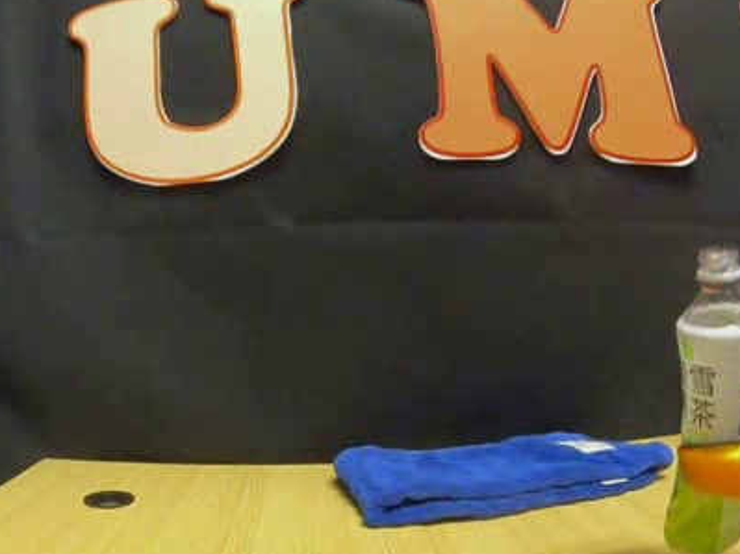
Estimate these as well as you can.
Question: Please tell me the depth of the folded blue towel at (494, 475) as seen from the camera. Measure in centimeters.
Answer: approximately 58 centimeters

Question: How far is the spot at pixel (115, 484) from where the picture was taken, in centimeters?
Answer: approximately 61 centimeters

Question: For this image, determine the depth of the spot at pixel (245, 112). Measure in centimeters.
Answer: approximately 69 centimeters

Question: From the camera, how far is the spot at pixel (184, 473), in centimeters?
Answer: approximately 67 centimeters

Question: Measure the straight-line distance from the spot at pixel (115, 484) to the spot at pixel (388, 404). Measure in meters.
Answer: approximately 0.34 meters

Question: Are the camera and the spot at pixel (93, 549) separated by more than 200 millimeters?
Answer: yes

